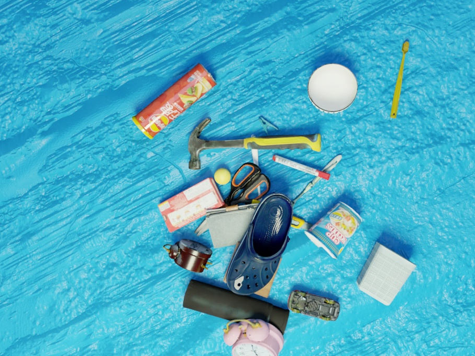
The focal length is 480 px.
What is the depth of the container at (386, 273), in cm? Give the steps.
Edges: (396, 253), (370, 296)
True size across the line of sight ≈ 11.4 cm
Size in pixels = √((396 − 370)² + (296 − 253)²) = 50 px
Depth = focal length × true size / size in pixels = 480 × 11.4 / 50 = 109.4 cm
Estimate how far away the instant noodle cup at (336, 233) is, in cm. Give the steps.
Edges: (349, 206), (319, 247)
True size across the line of sight ≈ 11.8 cm
Size in pixels = √((349 − 319)² + (247 − 206)²) = 51 px
Depth = focal length × true size / size in pixels = 480 × 11.8 / 51 = 111.1 cm
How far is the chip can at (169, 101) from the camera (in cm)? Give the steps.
Edges: (139, 129), (208, 72)
True size across the line of sight ≈ 21.9 cm
Size in pixels = √((208 − 139)² + (129 − 72)²) = 89 px
Depth = focal length × true size / size in pixels = 480 × 21.9 / 89 = 118.1 cm
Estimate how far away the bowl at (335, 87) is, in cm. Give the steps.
Edges: (307, 87), (357, 87)
True size across the line of sight ≈ 11.9 cm
Size in pixels = 357 − 307 = 50 px
Depth = focal length × true size / size in pixels = 480 × 11.9 / 50 = 114.2 cm
